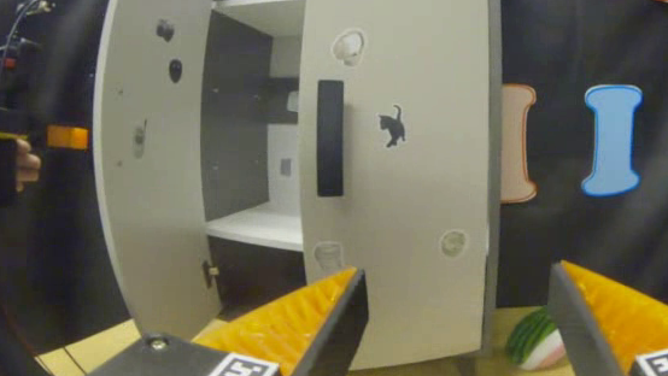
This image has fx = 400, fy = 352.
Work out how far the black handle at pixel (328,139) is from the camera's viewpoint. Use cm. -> Roughly 45.5 centimetres.
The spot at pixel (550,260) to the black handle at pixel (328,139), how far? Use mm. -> Straight line: 732 millimetres.
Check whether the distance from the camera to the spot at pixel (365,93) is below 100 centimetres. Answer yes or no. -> yes
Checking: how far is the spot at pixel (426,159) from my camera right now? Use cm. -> 49.1 centimetres, roughly.
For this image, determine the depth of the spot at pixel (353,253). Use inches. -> The camera is 19.6 inches from the spot at pixel (353,253).
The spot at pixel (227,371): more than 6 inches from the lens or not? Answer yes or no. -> no
